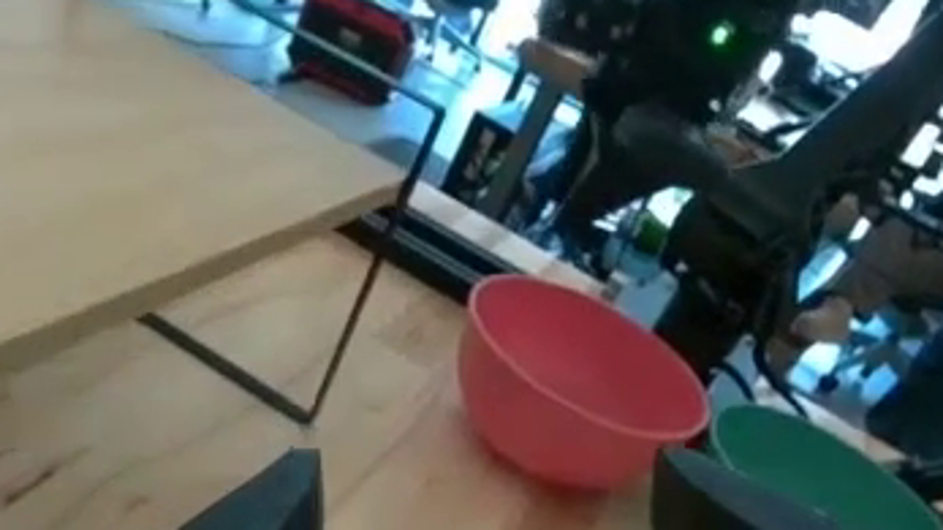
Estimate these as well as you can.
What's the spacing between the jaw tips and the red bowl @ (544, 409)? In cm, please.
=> Distance is 36.5 centimeters.
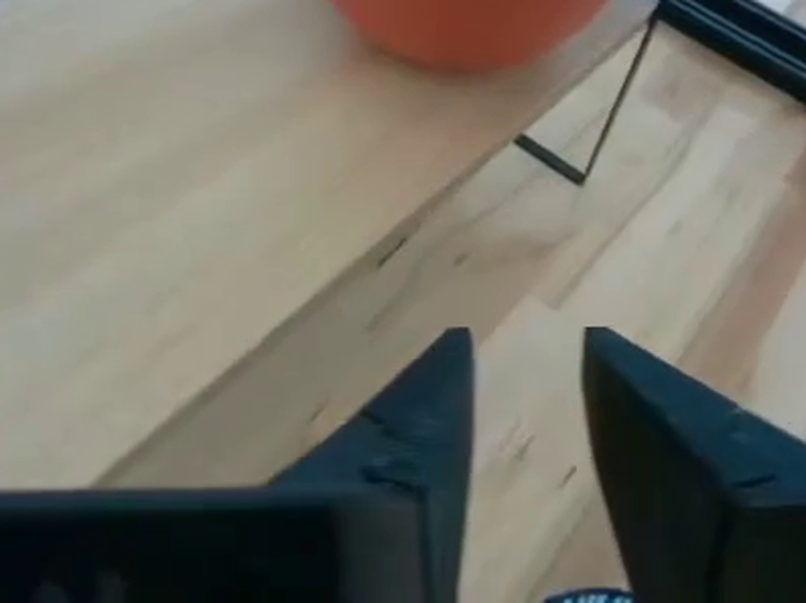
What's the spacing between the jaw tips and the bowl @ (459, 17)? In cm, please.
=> Distance is 16.7 centimeters.
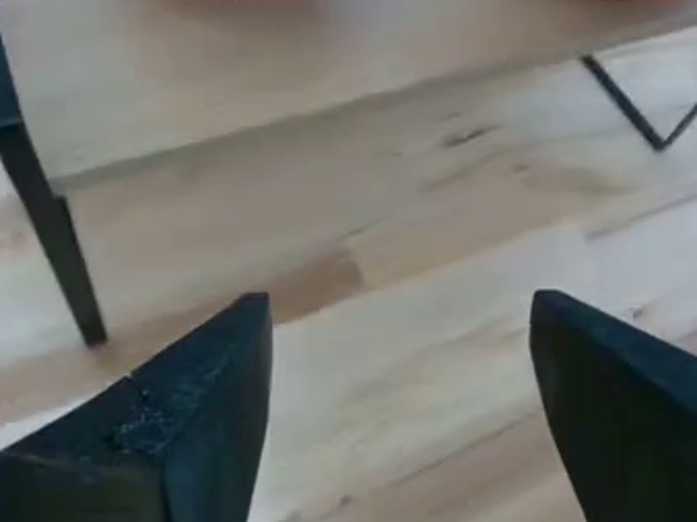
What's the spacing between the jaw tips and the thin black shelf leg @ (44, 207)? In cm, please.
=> Distance is 17.6 centimeters.
